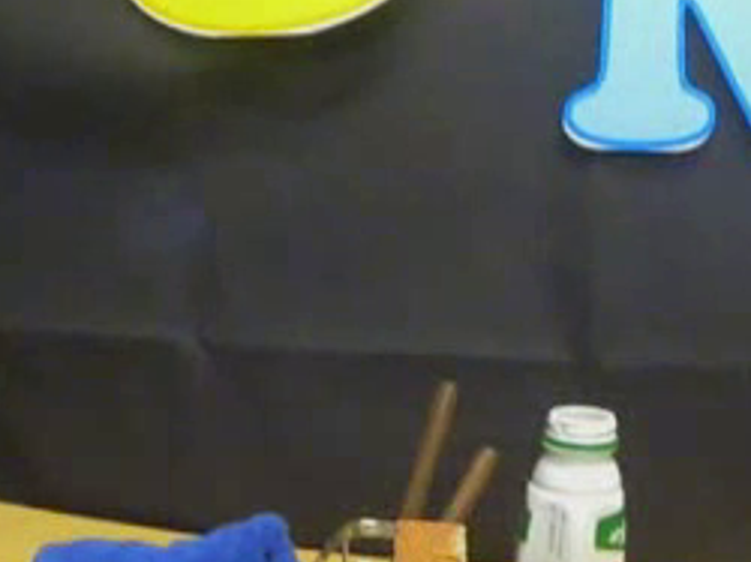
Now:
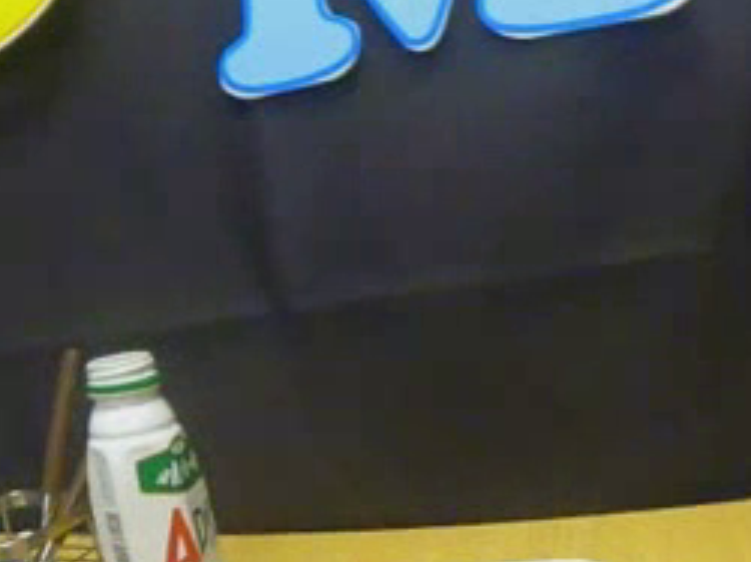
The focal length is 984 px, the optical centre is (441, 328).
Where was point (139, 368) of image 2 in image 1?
[604, 430]
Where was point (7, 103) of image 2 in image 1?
[298, 86]
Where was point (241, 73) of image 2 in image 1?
[587, 122]
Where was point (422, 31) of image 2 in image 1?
out of view
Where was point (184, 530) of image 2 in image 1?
out of view
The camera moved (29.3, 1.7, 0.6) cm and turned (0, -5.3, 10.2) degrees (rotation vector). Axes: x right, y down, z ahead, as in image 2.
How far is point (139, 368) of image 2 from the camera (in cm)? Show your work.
Match in image 1: (604, 430)
Lens distortion: too large to triangulate
Depth ≈ 49.2 cm
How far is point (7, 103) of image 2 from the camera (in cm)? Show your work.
Match in image 1: (298, 86)
Lens distortion: too large to triangulate
Depth ≈ 74.6 cm
